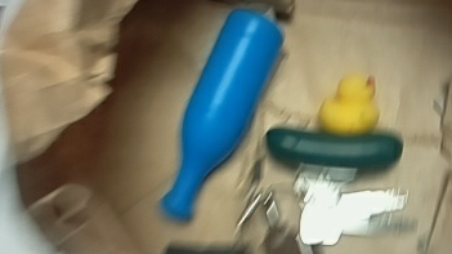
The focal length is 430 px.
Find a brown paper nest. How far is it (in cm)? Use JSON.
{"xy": [57, 45], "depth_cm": 15.4}
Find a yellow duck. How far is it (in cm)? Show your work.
Location: (349, 105)
Endpoints: (348, 76), (348, 134)
Apparent size = 134 - 76 = 58 px
Physical size ≈ 3.1 cm
Depth = focal length · physical size / apparent size = 430 · 3.1 / 58 = 23.0 cm
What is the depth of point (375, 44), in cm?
24.7
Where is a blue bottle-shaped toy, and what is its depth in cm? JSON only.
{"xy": [218, 107], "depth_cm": 21.3}
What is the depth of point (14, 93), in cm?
15.0
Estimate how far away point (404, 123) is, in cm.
24.0
